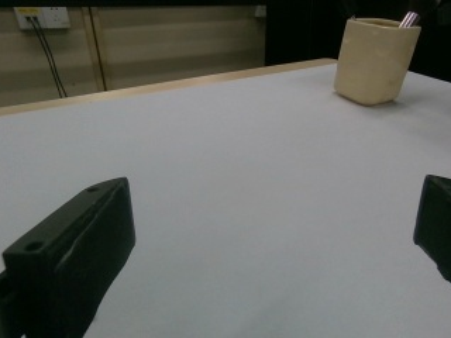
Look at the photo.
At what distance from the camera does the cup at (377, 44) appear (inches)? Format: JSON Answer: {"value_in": 15.9}
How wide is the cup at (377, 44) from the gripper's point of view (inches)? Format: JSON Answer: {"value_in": 3.7}
